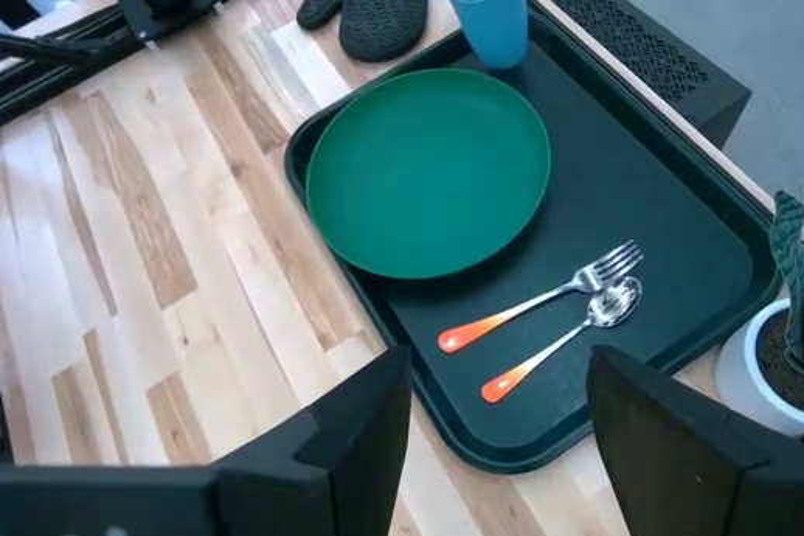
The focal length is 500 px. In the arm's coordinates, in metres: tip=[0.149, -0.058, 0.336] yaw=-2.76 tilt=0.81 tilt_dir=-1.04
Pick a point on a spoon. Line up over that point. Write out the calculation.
Spoon: pixel (613, 302)
Spot straight below the gripper: (527, 477)
Error right in the image ~ 0.089 m
Error up in the image ~ 0.151 m
Image right, in the arm's axes = (cos(yaw), sin(yaw)) = (cos(-2.76), sin(-2.76)) = (-0.928, -0.372)
Image up, in the arm's axes = (-sin(yaw), cos(yaw)) = (0.372, -0.928)
Move = error right * image right + error up * image up = 0.089 * (-0.928, -0.372) + 0.151 * (0.372, -0.928) = (-0.026, -0.173) m
New position = tip + move = (0.149, -0.058) + (-0.026, -0.173) = (0.123, -0.231) m
Distance to move = sqrt((-0.026)**2 + (-0.173)**2) = 0.175 m
Lined up to begin with (within 0.02 m)? 0.175 >= 0.02, so no
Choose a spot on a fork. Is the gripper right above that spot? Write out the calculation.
Fork: pixel (593, 277)
Spot straight below the gripper: (527, 477)
Error right in the image ~ 0.074 m
Error up in the image ~ 0.177 m
Image right, in the arm's axes = (cos(yaw), sin(yaw)) = (cos(-2.76), sin(-2.76)) = (-0.928, -0.372)
Image up, in the arm's axes = (-sin(yaw), cos(yaw)) = (0.372, -0.928)
Move = error right * image right + error up * image up = 0.074 * (-0.928, -0.372) + 0.177 * (0.372, -0.928) = (-0.003, -0.192) m
New position = tip + move = (0.149, -0.058) + (-0.003, -0.192) = (0.146, -0.250) m
Distance to move = sqrt((-0.003)**2 + (-0.192)**2) = 0.192 m
Lined up (within 0.02 m)? 0.192 >= 0.02, so no
